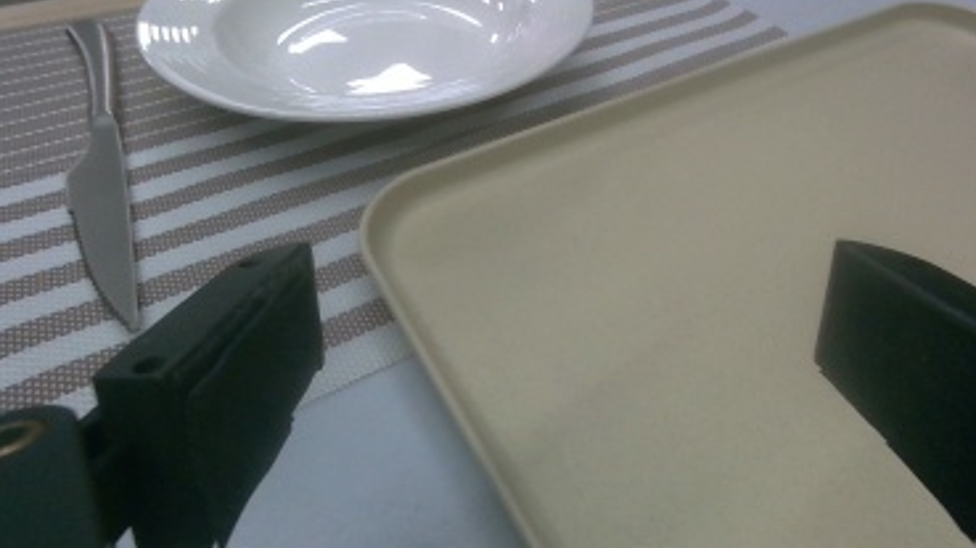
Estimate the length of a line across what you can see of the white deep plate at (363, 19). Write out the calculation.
Actual size ≈ 20.4 cm
Edge pixels: (138, 21), (591, 21)
Size in pixels = 591 - 138 = 453 px
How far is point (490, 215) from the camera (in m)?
0.219
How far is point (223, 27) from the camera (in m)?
0.274
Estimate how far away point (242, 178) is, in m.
0.233
